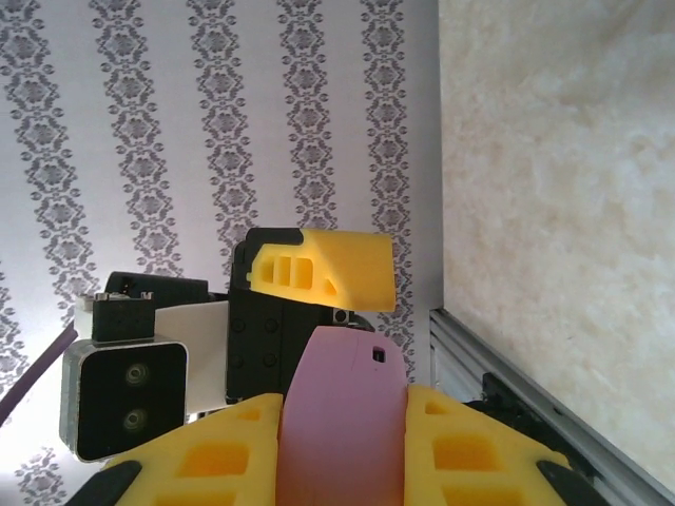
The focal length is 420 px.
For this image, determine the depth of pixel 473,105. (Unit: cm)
55.2 centimetres
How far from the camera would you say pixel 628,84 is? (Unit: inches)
12.4 inches
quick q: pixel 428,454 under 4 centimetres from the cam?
No
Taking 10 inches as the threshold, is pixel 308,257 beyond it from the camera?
No
